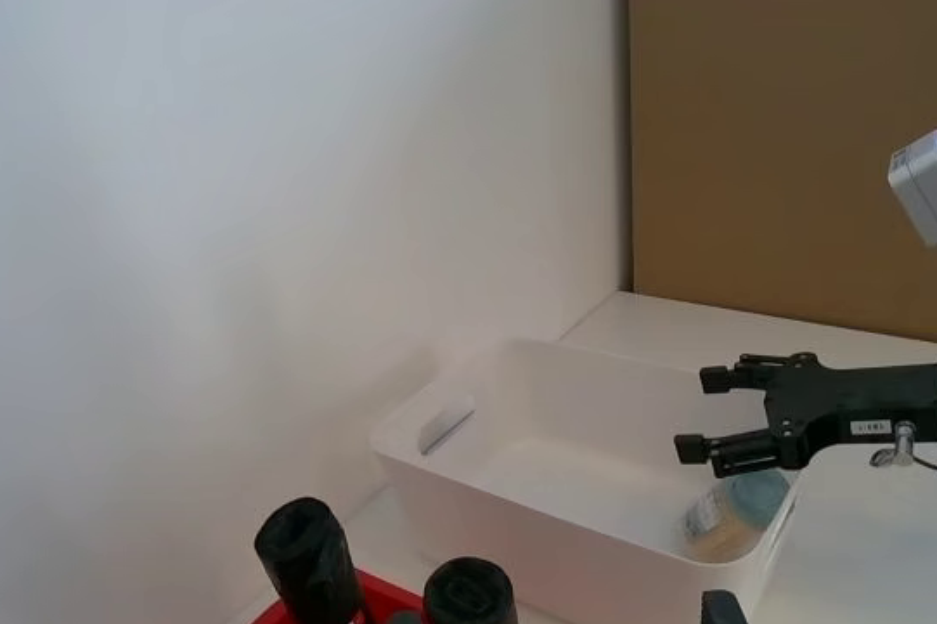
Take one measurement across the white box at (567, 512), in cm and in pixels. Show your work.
Actual span ≈ 21.6 cm
Opposite edges: (531, 604), (629, 359)
Span in the image = sqrt((629 - 531)^2 + (604 - 359)^2) = 264 px
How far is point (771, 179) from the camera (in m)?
0.794
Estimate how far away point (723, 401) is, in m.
0.545
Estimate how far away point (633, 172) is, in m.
0.936
